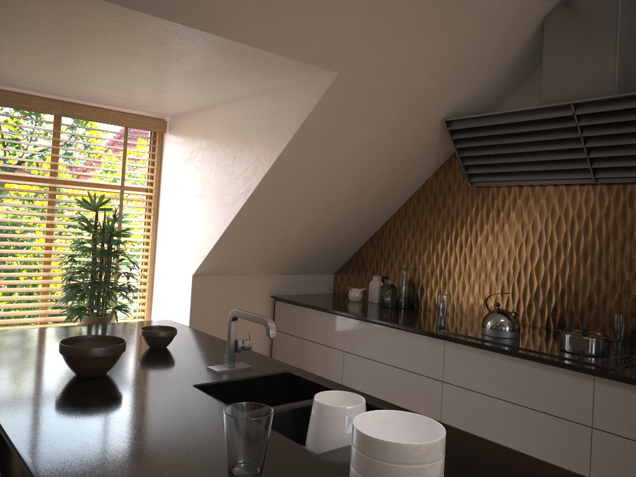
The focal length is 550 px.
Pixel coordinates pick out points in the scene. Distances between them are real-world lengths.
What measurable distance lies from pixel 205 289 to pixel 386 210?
1368 millimetres

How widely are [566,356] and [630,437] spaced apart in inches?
15.6

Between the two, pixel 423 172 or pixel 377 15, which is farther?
pixel 423 172

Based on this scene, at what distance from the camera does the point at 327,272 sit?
172 inches

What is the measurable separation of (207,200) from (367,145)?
3.64 feet

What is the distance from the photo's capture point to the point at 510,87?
3.26m

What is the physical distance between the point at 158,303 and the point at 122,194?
2.73 ft

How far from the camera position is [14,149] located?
3.46 metres

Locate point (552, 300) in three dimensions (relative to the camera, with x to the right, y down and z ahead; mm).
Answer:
(1301, 476, 3054)

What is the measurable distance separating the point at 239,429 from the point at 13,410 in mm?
741

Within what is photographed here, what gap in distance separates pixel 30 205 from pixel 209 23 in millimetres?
2099

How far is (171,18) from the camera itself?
6.82 ft

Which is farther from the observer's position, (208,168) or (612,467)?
(208,168)

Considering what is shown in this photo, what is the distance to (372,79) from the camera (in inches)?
109

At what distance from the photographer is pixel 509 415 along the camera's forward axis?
101 inches

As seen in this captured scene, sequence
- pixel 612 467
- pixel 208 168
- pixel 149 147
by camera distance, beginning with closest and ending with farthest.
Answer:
pixel 612 467 < pixel 208 168 < pixel 149 147

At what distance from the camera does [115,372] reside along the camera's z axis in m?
1.84

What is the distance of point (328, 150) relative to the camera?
10.2 feet

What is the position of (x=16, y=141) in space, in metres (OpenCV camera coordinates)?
(-1.90, -0.46, 3.47)

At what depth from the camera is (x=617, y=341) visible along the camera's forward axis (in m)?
2.50

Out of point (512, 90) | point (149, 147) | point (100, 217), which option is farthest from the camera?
point (149, 147)

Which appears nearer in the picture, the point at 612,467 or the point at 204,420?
the point at 204,420

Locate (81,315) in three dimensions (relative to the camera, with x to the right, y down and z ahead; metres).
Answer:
(-1.39, 0.59, 3.24)
